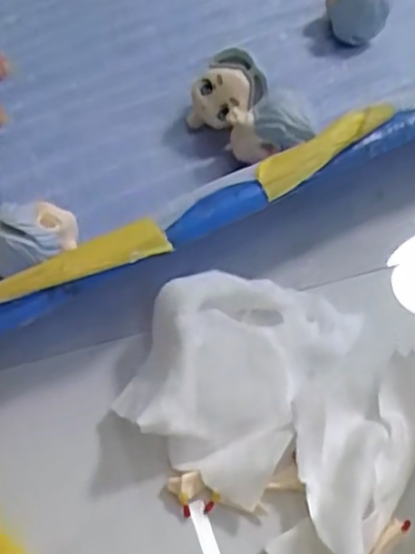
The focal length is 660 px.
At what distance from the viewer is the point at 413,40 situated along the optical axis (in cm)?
28.3

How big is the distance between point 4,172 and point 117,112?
0.050m

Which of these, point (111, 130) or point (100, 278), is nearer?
point (100, 278)

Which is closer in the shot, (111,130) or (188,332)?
(188,332)

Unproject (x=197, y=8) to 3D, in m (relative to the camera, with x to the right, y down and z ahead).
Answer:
(-0.004, -0.106, 0.274)

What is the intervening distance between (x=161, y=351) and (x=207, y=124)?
3.62 inches

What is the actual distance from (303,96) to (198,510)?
0.489 feet

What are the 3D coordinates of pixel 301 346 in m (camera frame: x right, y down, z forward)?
(0.028, 0.021, 0.199)

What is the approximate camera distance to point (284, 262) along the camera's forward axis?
218mm

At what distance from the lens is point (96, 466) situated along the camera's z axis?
176 mm

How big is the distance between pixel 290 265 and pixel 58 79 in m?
0.112

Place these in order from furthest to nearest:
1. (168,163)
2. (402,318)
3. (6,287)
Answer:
1. (168,163)
2. (402,318)
3. (6,287)

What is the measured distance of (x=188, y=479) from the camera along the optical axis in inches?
6.80

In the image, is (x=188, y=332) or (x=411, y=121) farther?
(x=411, y=121)

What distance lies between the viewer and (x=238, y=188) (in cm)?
19.6

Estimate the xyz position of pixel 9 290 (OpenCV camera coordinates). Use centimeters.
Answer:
(-5.0, 0.4, 16.6)

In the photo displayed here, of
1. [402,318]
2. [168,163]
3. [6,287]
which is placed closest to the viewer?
[6,287]

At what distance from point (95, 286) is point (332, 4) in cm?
15.8

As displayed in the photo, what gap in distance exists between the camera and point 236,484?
16.9 centimetres

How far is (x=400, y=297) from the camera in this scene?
21.5 cm

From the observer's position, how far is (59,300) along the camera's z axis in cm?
17.2

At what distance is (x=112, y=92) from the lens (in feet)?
0.816
